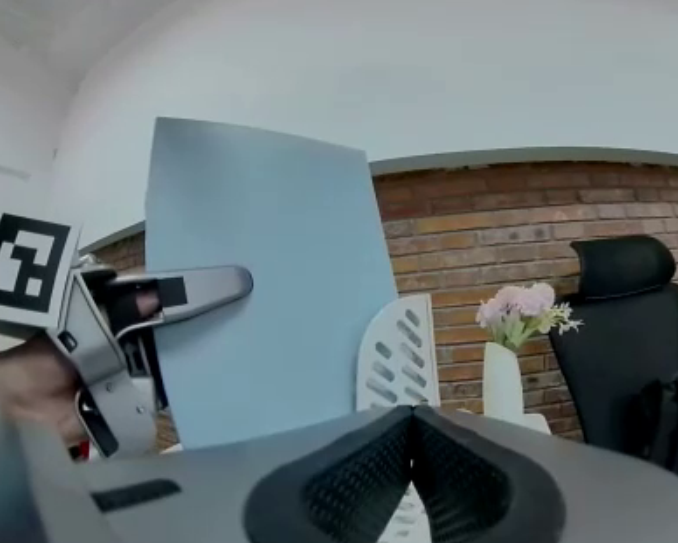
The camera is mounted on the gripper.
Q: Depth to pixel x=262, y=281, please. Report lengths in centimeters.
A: 23.3 centimeters
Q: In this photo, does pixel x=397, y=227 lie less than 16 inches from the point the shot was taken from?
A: no
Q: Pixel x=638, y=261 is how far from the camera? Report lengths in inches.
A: 15.3 inches
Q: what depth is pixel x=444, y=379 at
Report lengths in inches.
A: 28.0 inches
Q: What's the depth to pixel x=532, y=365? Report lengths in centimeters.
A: 62.2 centimeters
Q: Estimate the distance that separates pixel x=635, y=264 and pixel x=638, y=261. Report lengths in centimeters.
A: 1.7 centimeters
